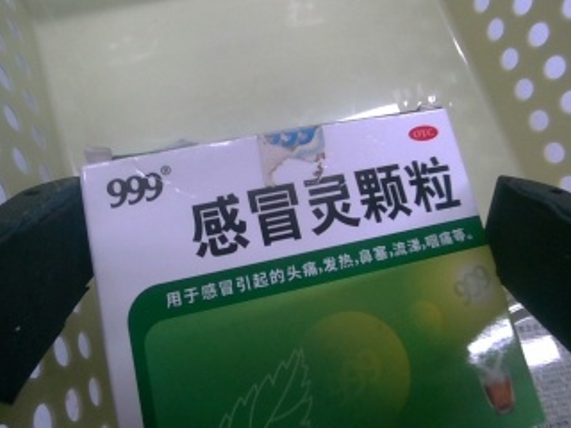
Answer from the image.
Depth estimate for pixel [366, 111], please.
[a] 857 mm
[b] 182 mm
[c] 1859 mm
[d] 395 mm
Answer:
b
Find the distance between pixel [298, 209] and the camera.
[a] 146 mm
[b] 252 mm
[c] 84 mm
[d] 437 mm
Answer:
c
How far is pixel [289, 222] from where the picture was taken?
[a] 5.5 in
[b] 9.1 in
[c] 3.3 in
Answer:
c
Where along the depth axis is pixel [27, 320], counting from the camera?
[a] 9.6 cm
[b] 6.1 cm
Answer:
b
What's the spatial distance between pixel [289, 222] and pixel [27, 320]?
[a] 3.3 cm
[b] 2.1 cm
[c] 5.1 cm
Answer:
c
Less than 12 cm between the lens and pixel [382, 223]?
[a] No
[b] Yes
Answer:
b
